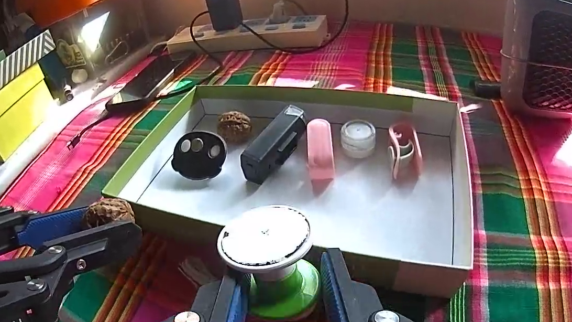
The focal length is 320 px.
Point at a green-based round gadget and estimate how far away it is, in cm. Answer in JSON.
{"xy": [265, 242], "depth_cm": 10.5}
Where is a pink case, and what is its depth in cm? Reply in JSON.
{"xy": [320, 148], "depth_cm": 22.5}
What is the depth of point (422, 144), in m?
0.243
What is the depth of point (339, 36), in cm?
43.7
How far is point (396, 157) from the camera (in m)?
0.217
